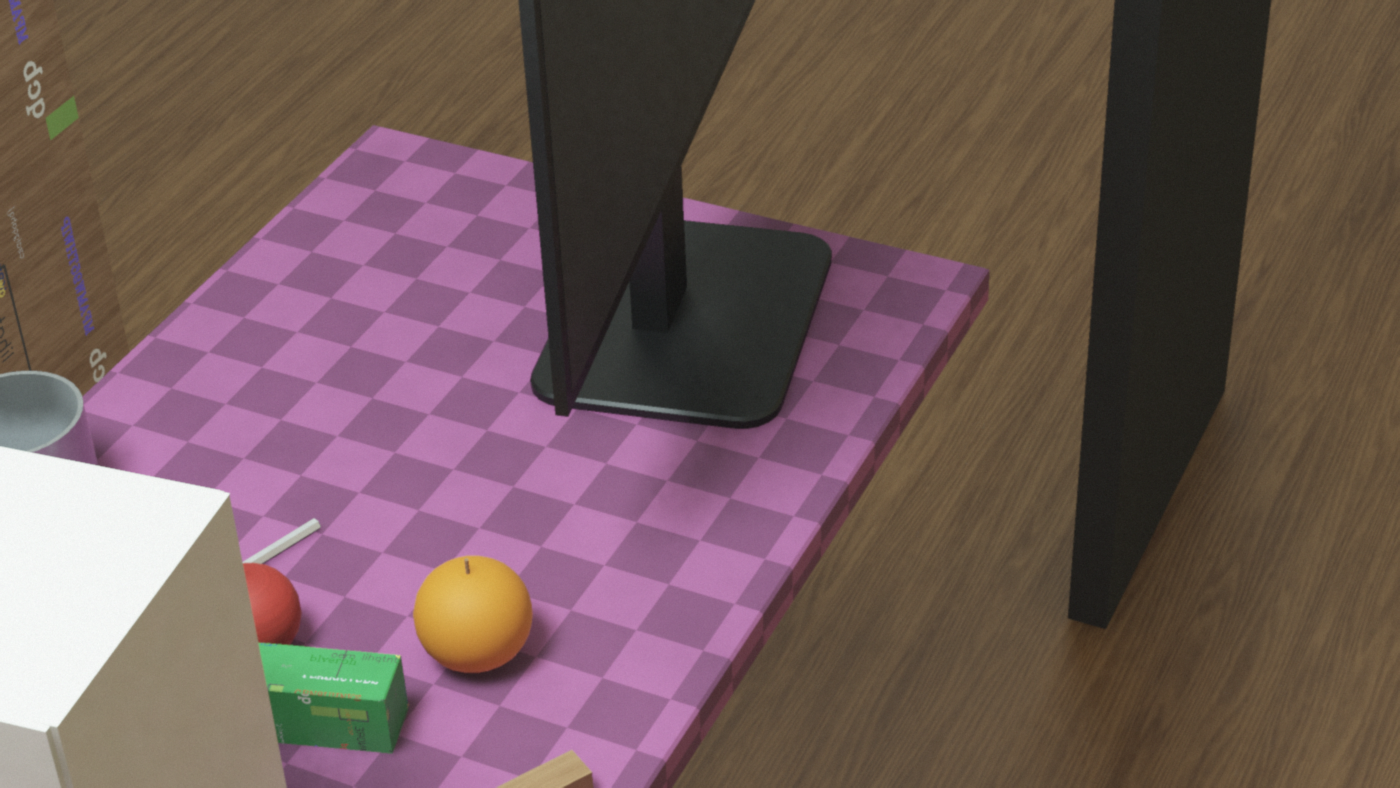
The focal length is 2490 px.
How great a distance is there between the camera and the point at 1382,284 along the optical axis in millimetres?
3222

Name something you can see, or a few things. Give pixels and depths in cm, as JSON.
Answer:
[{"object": "monitor", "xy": [621, 184], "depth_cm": 147.4}]

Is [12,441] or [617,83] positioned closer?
[617,83]

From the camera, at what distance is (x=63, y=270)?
2.126 m

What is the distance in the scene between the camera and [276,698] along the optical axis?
138.4cm

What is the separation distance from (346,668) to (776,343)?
0.420 meters

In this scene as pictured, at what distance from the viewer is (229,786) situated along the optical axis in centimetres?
119.7

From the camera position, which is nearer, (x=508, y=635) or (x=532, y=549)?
(x=508, y=635)

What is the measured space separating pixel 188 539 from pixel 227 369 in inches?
22.94

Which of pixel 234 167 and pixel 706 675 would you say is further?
pixel 234 167

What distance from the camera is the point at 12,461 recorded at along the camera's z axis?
1.168m

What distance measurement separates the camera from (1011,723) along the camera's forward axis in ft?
8.603

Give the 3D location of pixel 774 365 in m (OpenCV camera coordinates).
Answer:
(0.049, -0.019, 1.654)

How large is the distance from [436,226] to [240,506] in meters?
0.326

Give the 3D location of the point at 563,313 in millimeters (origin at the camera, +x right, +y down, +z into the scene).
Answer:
(-76, -45, 1383)

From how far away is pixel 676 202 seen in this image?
5.467 ft

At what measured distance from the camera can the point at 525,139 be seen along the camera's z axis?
3574 mm

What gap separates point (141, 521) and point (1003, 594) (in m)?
1.761
